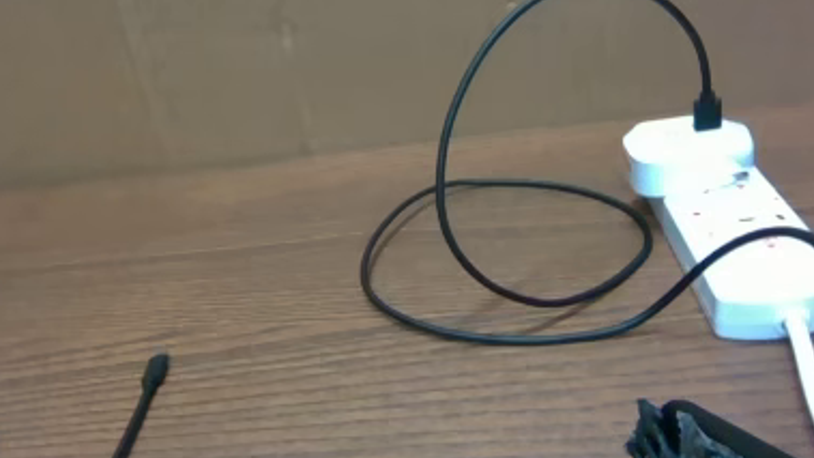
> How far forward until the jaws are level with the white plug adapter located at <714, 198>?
~11.4 inches
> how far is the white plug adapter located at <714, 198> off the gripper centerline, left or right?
right by 9.0 inches
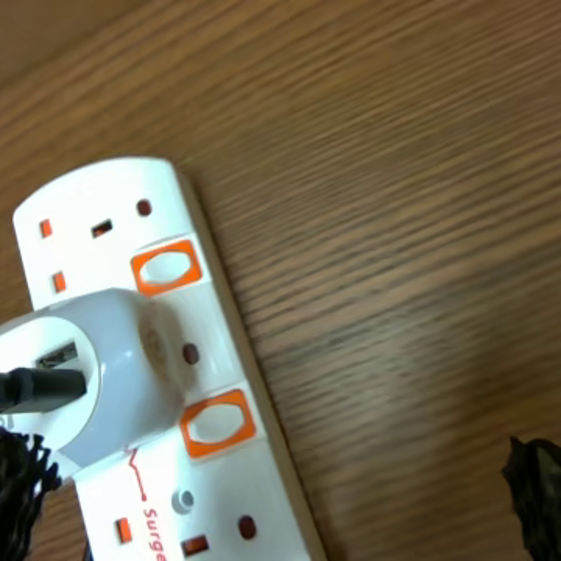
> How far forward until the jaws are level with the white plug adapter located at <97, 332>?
~1.7 inches
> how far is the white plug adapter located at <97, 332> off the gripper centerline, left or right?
left by 2.0 inches
